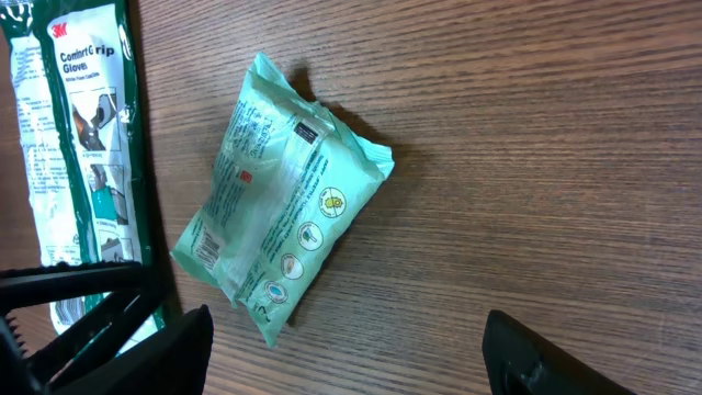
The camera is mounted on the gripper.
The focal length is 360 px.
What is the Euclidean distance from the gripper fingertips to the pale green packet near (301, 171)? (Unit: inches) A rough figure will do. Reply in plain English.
Straight-line range from the fingertips to the pale green packet: 3 inches.
